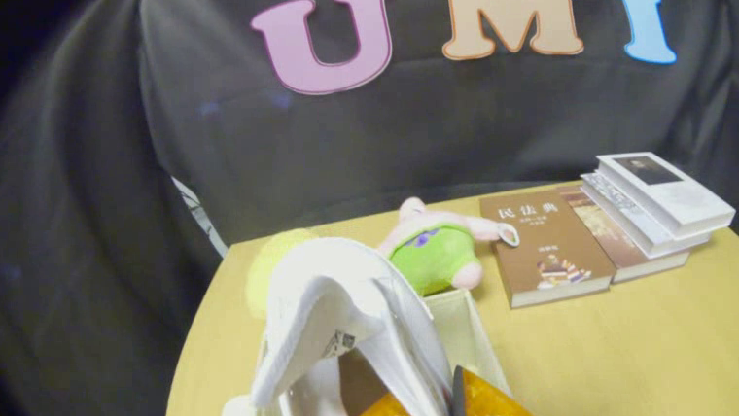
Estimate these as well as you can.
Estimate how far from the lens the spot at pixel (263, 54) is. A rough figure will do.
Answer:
64 cm
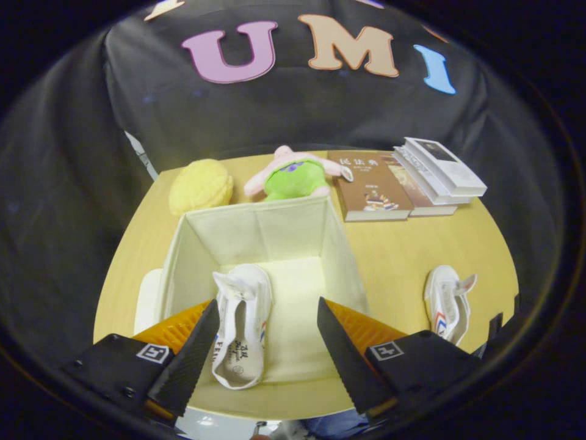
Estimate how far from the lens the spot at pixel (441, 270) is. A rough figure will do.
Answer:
30 cm
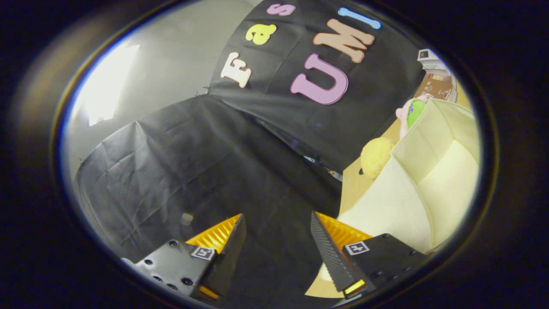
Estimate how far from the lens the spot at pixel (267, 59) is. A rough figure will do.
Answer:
69 cm
